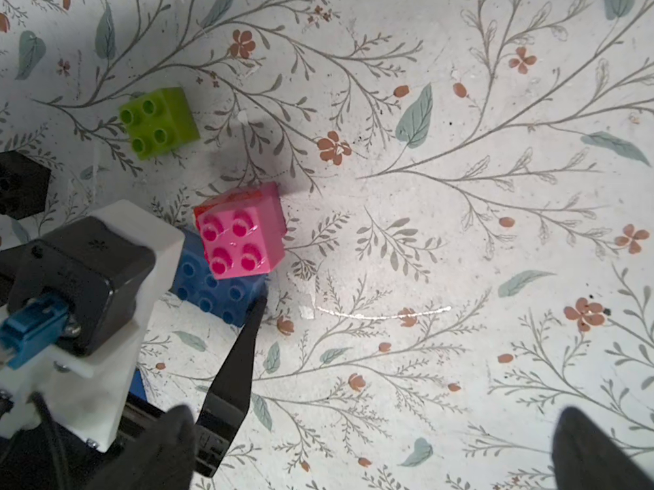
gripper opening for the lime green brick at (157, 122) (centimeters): 3.7
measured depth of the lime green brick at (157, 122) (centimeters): 25.2
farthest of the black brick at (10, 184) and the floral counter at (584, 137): black brick
